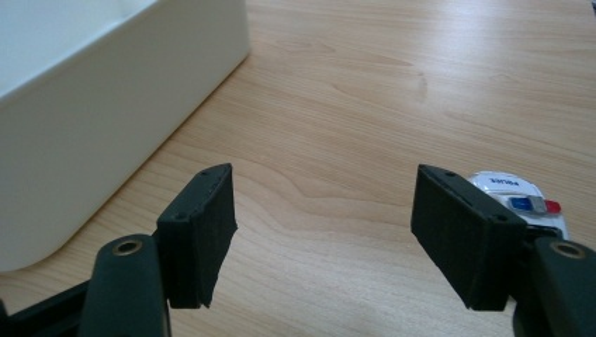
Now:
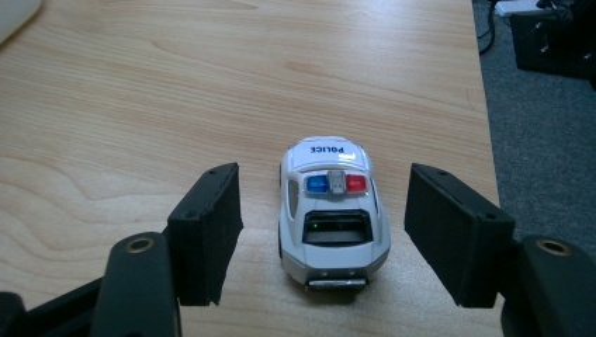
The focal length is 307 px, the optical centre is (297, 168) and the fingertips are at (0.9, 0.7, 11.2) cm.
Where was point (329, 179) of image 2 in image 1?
[531, 201]
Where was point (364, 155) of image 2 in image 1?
[536, 188]
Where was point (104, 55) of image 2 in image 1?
[298, 92]
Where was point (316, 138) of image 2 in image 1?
[490, 172]
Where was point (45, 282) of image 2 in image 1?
[285, 250]
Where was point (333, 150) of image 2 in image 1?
[510, 183]
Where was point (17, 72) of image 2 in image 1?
[237, 99]
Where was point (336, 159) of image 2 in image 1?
[515, 189]
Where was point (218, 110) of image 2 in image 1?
[394, 142]
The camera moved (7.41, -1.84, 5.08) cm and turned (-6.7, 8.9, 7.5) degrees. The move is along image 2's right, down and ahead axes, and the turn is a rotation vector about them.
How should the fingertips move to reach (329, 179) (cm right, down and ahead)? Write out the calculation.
Match in image 1: (531, 201)
Lens distortion: small
With the camera's turn undone = (531, 201) rotated by (6.7, -8.9, -7.5) degrees = (463, 139)
Disparity in x = 463 − 329 = 134 px
Pixels from centre = 463 − 297 = 166 px
Depth = (focal length × move right − pixels from centre × move ahead) / disparity = (307 × 7.41 − 166 × 5.08) / 134 = (2274.87 − 843.28) / 134 = 1431.59 / 134 = 10.7 cm
Right of the camera = (x − centre x) × depth / focal length = (329 − 297) × 10.7 / 307 = 1.1 cm
Down from the camera = (y − centre y) × depth / focal length = (179 − 168) × 10.7 / 307 = 0.4 cm
Offset = (right, down, depth) − fingertips = (1.1, 0.4, 10.7) − (0.9, 0.7, 11.2) = (0.2, -0.3, -0.5) cm
Between the fingers? yes
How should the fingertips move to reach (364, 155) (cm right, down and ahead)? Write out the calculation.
Match in image 1: (536, 188)
Lens distortion: small
With the camera's turn undone = (536, 188) rotated by (6.7, -8.9, -7.5) degrees = (466, 126)
Disparity in x = 466 − 364 = 102 px
Pixels from centre = 466 − 297 = 169 px
Depth = (focal length × move right − pixels from centre × move ahead) / disparity = (307 × 7.41 − 169 × 5.08) / 102 = (2274.87 − 858.52) / 102 = 1416.35 / 102 = 13.9 cm
Right of the camera = (x − centre x) × depth / focal length = (364 − 297) × 13.9 / 307 = 3.0 cm
Down from the camera = (y − centre y) × depth / focal length = (155 − 168) × 13.9 / 307 = -0.6 cm
Offset = (right, down, depth) − fingertips = (3.0, -0.6, 13.9) − (0.9, 0.7, 11.2) = (2.1, -1.3, 2.7) cm
Between the fingers? no
